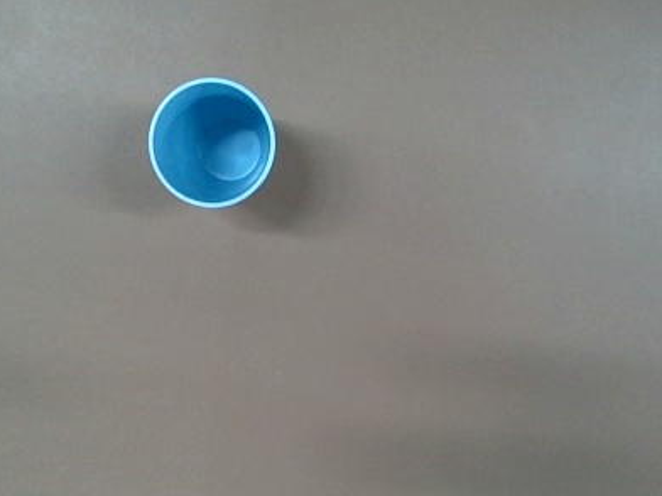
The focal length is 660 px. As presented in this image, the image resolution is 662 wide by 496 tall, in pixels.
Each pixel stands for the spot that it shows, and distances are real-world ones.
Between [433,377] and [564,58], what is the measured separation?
0.872 feet

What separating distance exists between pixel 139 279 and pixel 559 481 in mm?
394

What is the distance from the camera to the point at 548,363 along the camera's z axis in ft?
1.780

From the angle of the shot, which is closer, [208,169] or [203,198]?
[203,198]

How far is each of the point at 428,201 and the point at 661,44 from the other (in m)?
0.206

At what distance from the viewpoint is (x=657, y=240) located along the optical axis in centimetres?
53.5

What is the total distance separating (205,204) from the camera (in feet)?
1.370

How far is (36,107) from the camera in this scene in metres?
0.500

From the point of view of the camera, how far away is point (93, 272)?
0.516 metres

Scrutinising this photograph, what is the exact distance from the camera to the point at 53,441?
1.740ft

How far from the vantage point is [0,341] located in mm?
519

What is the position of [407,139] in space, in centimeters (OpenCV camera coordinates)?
(5.8, -8.2, 51.7)

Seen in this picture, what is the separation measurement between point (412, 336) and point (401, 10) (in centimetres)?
25.0

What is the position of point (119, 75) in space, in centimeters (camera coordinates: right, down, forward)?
(-16.1, -13.1, 50.0)

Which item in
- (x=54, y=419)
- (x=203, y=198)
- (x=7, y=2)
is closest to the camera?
(x=203, y=198)

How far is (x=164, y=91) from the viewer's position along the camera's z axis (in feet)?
1.652

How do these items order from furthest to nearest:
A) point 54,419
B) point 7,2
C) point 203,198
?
point 54,419, point 7,2, point 203,198

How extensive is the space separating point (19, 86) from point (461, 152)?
343 millimetres

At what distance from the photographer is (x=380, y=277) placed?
1.733 ft

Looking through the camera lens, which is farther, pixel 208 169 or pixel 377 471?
pixel 377 471

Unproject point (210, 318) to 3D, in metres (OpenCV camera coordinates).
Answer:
(-0.098, 0.057, 0.525)

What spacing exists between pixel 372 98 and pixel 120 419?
0.331 meters
